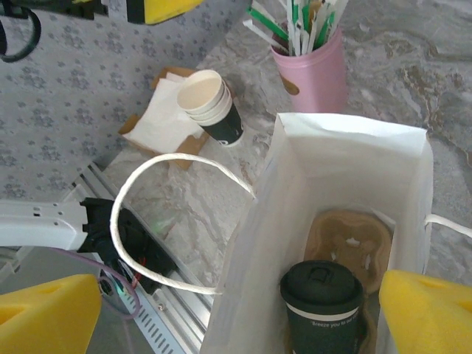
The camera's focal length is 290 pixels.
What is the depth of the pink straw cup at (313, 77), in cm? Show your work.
Actual size ≈ 10.1 cm
Opposite edges: (285, 86), (345, 68)
Size in the image = √((345 − 285)² + (86 − 68)²) = 63 px
Distance = focal length × actual size / size in the image = 290 × 10.1 / 63 = 46.5 cm
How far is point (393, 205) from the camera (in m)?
0.321
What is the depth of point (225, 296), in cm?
20.6
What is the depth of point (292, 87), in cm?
48.6
